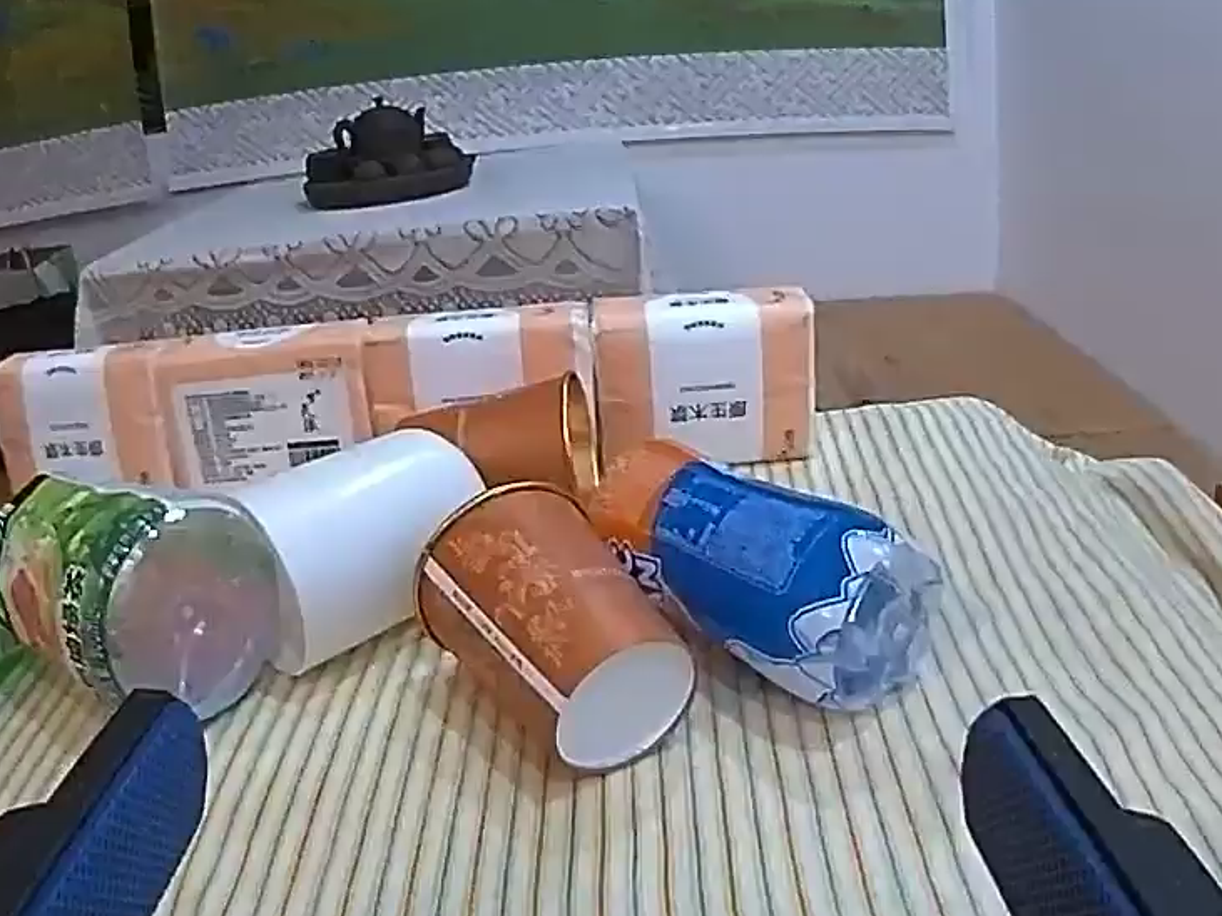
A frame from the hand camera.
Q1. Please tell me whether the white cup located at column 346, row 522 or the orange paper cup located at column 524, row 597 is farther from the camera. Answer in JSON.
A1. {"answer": "white cup"}

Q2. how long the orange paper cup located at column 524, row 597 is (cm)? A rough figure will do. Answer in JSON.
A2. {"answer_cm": 10}

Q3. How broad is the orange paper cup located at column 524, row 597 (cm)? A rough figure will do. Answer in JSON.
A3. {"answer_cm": 6}

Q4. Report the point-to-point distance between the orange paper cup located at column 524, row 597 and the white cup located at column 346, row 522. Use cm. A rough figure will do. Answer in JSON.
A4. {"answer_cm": 9}

